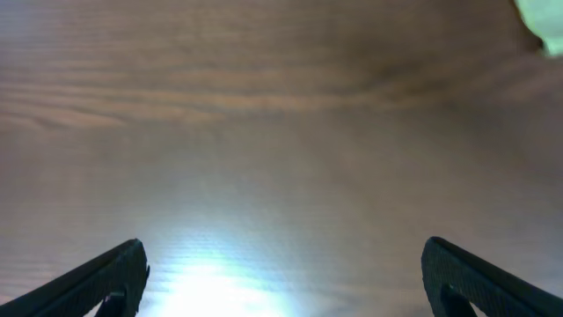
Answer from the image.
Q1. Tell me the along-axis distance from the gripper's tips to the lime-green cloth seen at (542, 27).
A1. 21 centimetres

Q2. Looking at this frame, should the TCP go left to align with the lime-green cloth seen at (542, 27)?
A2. Nope

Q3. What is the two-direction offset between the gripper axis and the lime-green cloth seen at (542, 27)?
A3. 23 centimetres to the right, 7 centimetres up

